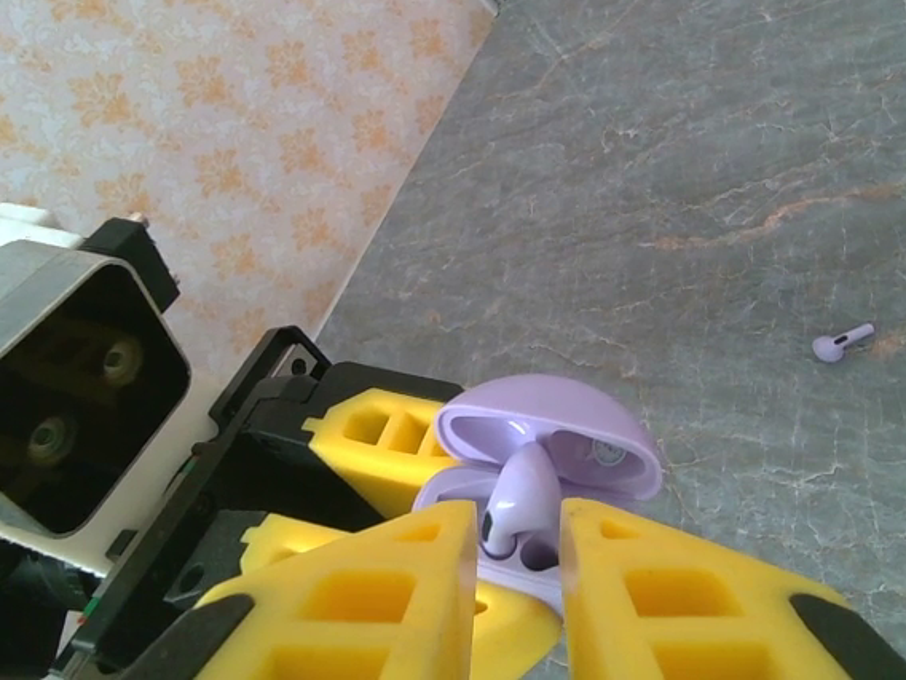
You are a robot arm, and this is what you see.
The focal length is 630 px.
Projected onto the approach axis, the distance from the fingertips to the pale purple earbud at (527, 497) comes to 1.9 cm.
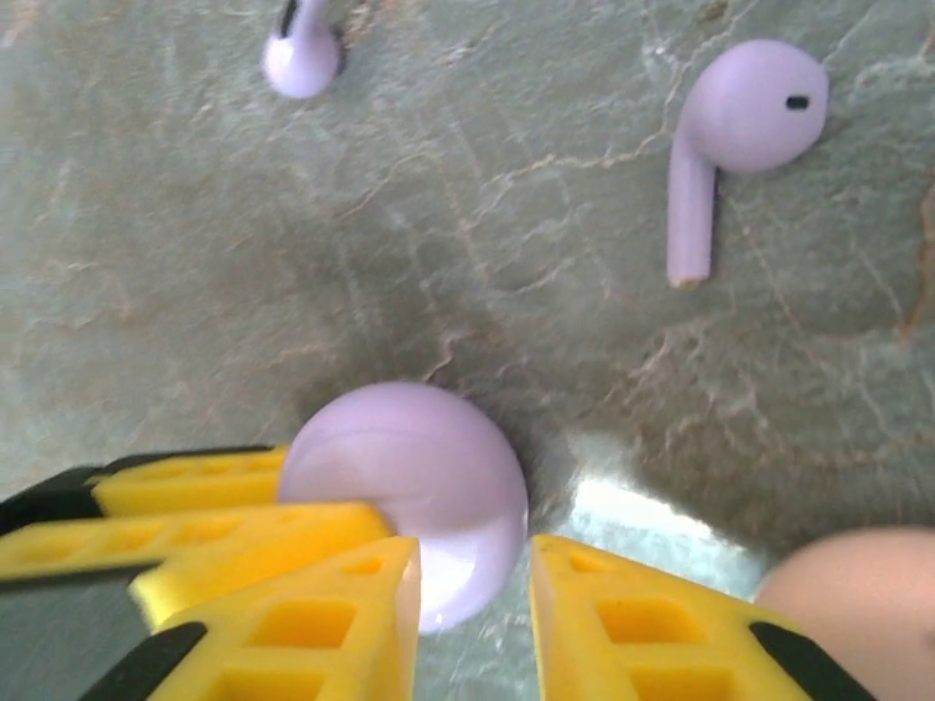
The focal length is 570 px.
Projected onto the approach axis, the distance from the fingertips to the pale purple earbud at (754, 110) comes to 0.6 cm.
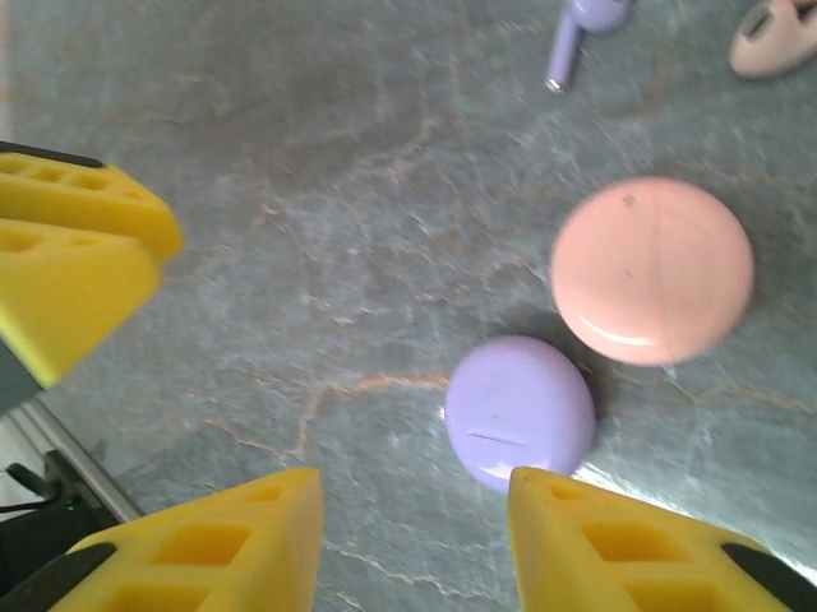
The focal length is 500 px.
Projected onto the approach axis, the distance from the fingertips to the purple earbud at (563, 58) comes to 9.7 cm.
